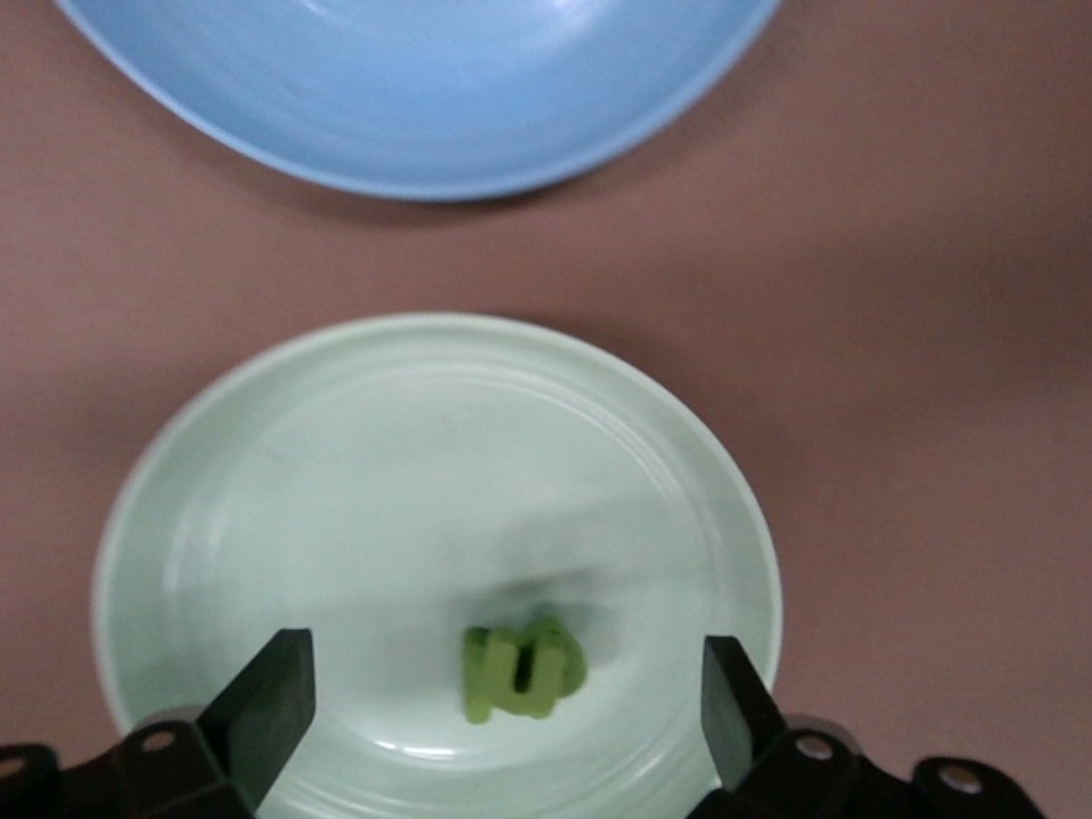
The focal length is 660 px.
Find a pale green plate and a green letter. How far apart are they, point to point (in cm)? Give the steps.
Pale green plate: at (340, 495), depth ≈ 19.9 cm
Green letter: at (521, 669), depth ≈ 20.3 cm
Gap across the image ≈ 7.7 cm
Depth gap = 20.3 - 19.9 = 0.4 cm
Total distance = √(gap across the image² + depth gap²) = √(7.7² + 0.4²) = 7.7 cm
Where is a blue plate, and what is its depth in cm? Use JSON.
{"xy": [425, 104], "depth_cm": 16.5}
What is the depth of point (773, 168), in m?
0.185
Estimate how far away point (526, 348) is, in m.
0.179
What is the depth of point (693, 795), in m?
0.209
